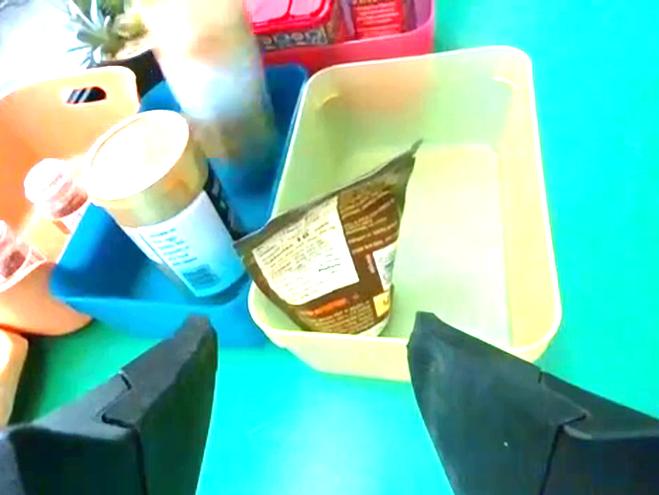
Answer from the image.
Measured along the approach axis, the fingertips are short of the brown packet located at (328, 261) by 11.0 centimetres.
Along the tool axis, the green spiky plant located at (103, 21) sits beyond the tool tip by 35.5 centimetres.
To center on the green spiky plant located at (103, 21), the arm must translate left.
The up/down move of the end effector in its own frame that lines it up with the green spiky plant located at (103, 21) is 11.6 centimetres up.
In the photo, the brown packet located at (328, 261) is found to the right of the gripper.
